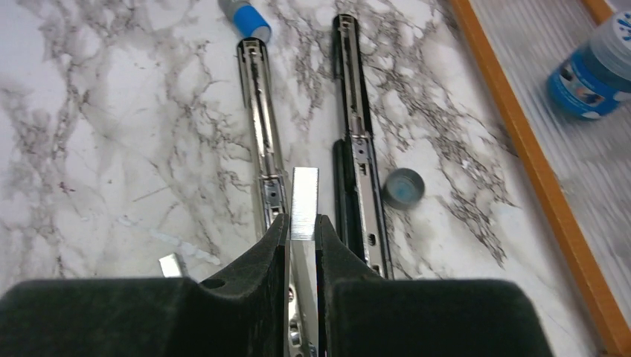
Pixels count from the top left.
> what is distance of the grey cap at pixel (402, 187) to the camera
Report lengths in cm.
26.4 centimetres
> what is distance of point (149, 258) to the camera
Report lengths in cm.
23.6 centimetres
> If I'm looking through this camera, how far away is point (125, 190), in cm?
25.5 centimetres
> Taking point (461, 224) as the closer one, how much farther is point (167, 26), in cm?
6.4 centimetres
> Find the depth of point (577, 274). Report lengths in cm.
23.5 centimetres
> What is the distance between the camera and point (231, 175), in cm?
26.8 centimetres
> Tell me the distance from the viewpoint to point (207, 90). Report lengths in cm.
30.1 centimetres
